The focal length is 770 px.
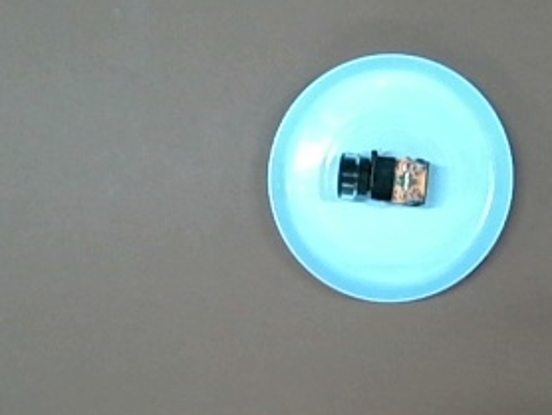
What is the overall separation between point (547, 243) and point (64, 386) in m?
0.408

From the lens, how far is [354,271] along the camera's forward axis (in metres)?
0.599

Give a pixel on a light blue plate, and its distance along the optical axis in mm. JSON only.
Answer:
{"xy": [398, 261], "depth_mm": 595}

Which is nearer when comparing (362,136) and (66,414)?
(362,136)

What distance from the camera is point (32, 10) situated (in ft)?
2.131

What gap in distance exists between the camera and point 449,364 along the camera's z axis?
59.3cm

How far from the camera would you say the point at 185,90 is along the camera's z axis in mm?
629

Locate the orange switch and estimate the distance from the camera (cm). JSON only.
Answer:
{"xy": [388, 177], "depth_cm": 56.8}

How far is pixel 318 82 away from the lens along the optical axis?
0.592 m

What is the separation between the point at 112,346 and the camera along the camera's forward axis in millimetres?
641

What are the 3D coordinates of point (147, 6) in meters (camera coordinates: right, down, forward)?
(-0.095, -0.150, 0.634)

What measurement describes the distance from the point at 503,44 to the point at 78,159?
0.342m

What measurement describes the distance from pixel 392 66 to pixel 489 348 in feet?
0.753

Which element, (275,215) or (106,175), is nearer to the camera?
(275,215)

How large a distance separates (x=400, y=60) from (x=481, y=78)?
0.213 ft

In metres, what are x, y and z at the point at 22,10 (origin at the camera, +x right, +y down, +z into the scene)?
(-0.191, -0.148, 0.651)

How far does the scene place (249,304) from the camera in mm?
621

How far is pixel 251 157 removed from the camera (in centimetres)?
62.1
